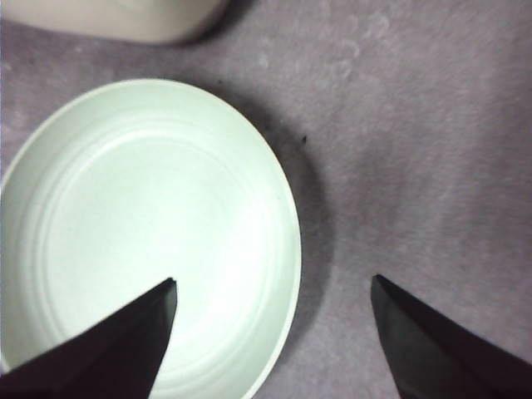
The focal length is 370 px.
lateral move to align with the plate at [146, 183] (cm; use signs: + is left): +8
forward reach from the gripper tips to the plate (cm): 12
